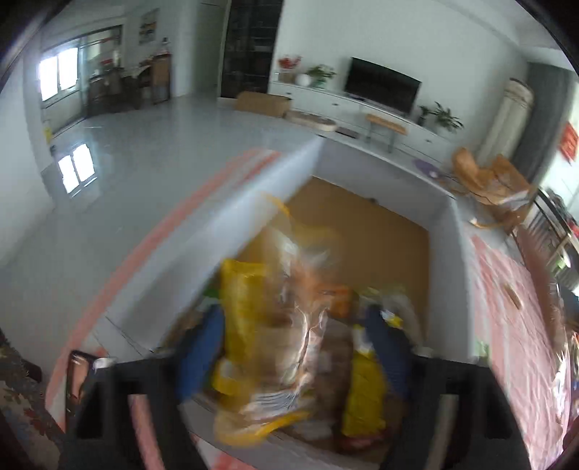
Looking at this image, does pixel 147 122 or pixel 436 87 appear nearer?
pixel 436 87

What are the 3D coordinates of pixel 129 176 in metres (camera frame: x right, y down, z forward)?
(-1.310, -0.582, 1.375)

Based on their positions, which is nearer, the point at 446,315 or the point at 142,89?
the point at 446,315

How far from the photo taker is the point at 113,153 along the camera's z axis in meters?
1.596

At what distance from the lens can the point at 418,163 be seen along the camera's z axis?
2.085 m

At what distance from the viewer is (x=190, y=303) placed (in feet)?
0.780

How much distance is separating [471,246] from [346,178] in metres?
0.375

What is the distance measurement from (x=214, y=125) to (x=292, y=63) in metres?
1.302

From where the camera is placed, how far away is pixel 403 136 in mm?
2125

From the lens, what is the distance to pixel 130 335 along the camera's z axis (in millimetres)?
159

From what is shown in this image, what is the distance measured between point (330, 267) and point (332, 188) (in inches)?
8.59

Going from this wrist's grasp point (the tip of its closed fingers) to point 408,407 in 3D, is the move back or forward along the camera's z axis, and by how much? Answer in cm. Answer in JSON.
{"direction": "back", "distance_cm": 8.3}

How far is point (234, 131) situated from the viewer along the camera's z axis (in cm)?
197.8

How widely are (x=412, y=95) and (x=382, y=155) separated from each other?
982 millimetres

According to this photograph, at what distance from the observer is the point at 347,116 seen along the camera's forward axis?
225.9 centimetres

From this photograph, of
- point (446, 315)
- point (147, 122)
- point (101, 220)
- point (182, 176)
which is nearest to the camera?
point (446, 315)

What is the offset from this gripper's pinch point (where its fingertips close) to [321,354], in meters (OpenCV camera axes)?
(0.029, 0.071, 0.073)

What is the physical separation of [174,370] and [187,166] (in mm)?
1766

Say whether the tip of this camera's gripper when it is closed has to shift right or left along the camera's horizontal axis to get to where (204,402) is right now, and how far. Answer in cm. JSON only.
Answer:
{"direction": "left", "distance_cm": 8.7}

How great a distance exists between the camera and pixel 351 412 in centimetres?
17.0

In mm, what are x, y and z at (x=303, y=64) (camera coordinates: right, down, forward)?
(139, -2300, 2077)

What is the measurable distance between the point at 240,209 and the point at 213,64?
4.301 metres

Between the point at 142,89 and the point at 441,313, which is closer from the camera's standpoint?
the point at 441,313

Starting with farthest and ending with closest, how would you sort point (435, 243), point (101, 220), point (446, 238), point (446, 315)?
point (101, 220), point (435, 243), point (446, 238), point (446, 315)

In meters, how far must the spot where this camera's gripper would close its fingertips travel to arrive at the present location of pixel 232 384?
0.106

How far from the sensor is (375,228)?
1.336ft

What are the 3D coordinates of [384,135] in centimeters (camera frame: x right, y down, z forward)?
(106.3, -130.5, 219.0)
